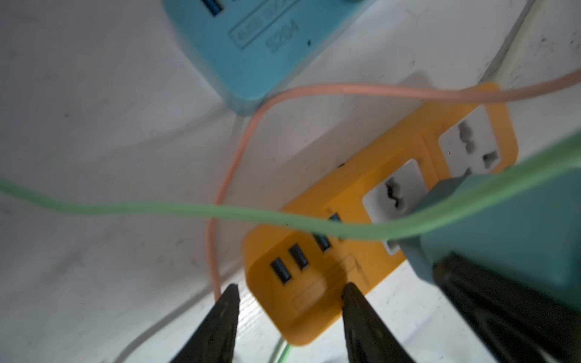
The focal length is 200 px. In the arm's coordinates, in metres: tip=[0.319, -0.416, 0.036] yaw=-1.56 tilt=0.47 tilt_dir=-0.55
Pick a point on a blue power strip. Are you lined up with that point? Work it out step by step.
Blue power strip: pixel (249, 42)
Spot straight below the gripper: (289, 292)
Offset right in the picture ≈ -0.017 m
Offset up in the picture ≈ 0.098 m
Picture right, in the arm's axes = (cos(yaw), sin(yaw)) = (cos(-1.56), sin(-1.56)) = (0.011, -1.000)
Picture up, in the arm's axes = (-sin(yaw), cos(yaw)) = (1.000, 0.011)
Move = offset right * picture right + offset up * picture up = -0.017 * (0.011, -1.000) + 0.098 * (1.000, 0.011) = (0.098, 0.018) m
Goal = tip + move = (0.319, -0.416) + (0.098, 0.018) = (0.417, -0.398) m
Length of the move = sqrt(0.098^2 + 0.018^2) = 0.100 m
Lined up (within 0.02 m)? 0.100 >= 0.02, so no
